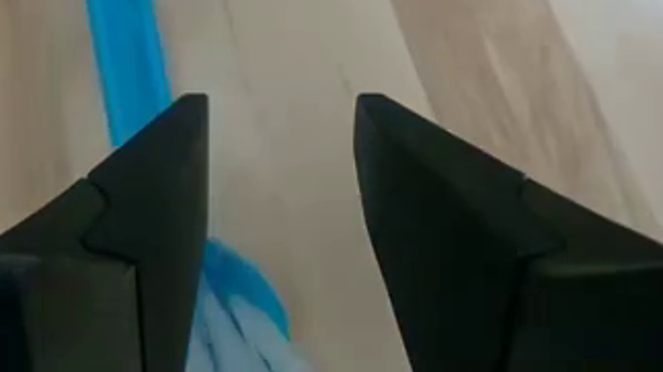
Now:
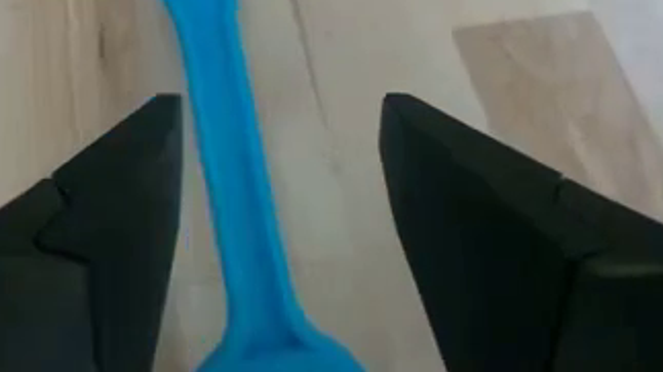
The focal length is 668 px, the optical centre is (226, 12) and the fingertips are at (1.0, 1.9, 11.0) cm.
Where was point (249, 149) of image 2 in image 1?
[150, 64]
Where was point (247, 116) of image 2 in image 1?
[149, 35]
